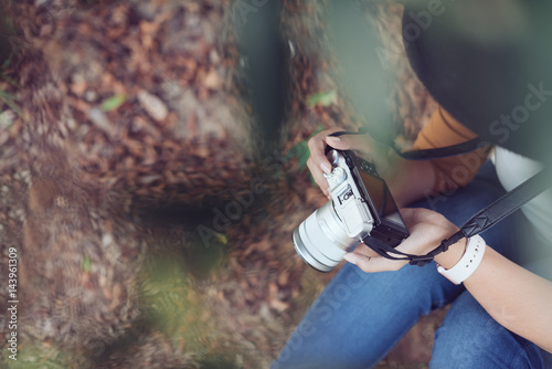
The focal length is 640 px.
### Please determine whether the surface at x=531, y=254 is closer to the camera than the wristwatch. (Y/N)
N

### Please determine whether the camera screen is closer to the camera than the surface at x=161, y=35. (Y/N)
Y

### Please determine whether the surface at x=34, y=255 is closer to the camera than the camera lens. (Y/N)
N

### So is the surface at x=348, y=315 further from the camera than 40 cm, would you say? (Y/N)
Y

